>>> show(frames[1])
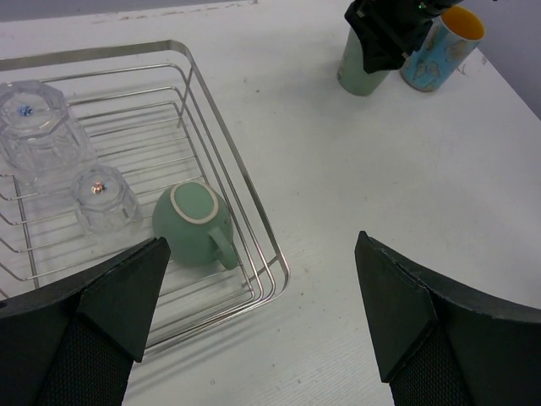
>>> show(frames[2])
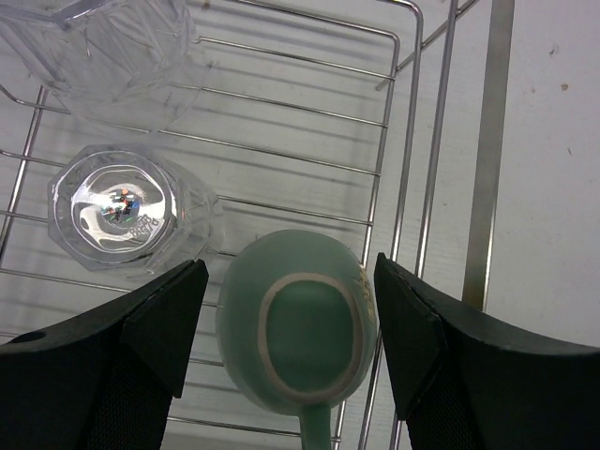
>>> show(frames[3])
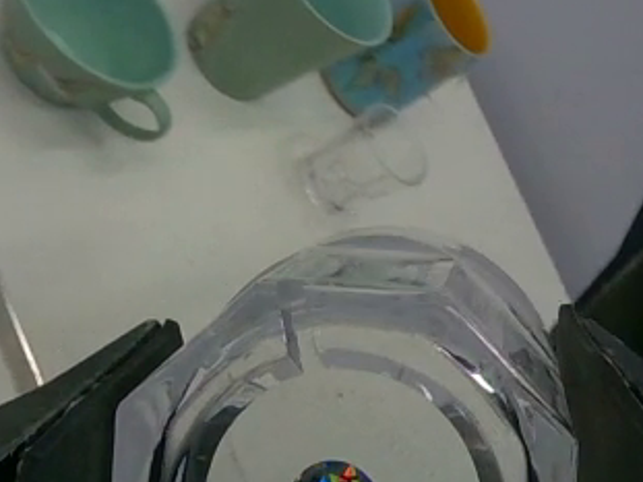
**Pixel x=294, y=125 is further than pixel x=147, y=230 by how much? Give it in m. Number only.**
0.134

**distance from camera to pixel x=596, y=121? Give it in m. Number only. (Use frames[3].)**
0.830

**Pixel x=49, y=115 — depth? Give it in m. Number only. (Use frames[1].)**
0.293

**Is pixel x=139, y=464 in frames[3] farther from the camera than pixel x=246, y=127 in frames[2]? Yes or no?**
no

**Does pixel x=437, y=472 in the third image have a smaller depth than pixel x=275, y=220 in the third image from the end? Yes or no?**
yes

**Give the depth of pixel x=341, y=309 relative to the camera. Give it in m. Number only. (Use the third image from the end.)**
0.393

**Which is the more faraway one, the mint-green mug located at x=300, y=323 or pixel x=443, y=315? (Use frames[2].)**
mint-green mug located at x=300, y=323

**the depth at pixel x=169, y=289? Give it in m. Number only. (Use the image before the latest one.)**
0.114

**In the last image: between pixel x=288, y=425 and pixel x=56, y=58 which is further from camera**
pixel x=56, y=58

